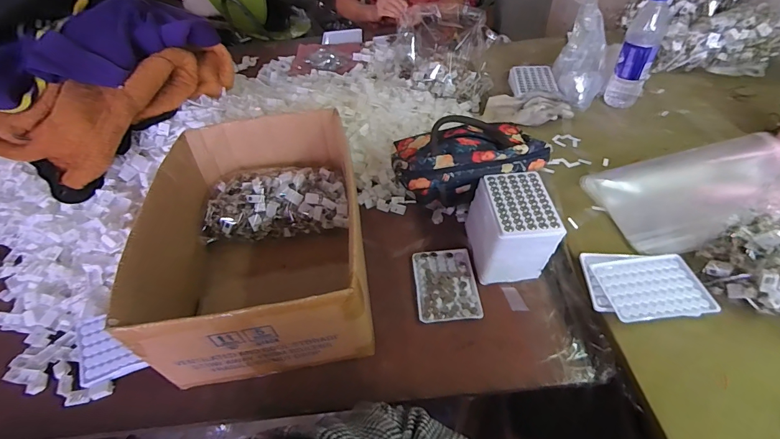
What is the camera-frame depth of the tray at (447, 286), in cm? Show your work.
Opposite edges: (443, 250), (451, 321)
True size across the line of sight ≈ 11.3 cm
Size in pixels = √((451 - 443)² + (321 - 250)²) = 71 px
Focal length ≈ 380 px
Distance from the camera = focal length × true size / size in pixels = 380 × 11.3 / 71 = 60.5 cm
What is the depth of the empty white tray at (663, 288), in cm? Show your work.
Opposite edges: (589, 265), (721, 309)
True size across the line of sight ≈ 18.8 cm
Size in pixels = √((721 - 589)² + (309 - 265)²) = 139 px
Distance from the camera = focal length × true size / size in pixels = 380 × 18.8 / 139 = 51.4 cm
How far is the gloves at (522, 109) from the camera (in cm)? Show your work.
Opposite edges: (485, 109), (572, 109)
True size across the line of sight ≈ 18.7 cm
Size in pixels = 572 - 485 = 87 px
Distance from the camera = focal length × true size / size in pixels = 380 × 18.7 / 87 = 81.7 cm
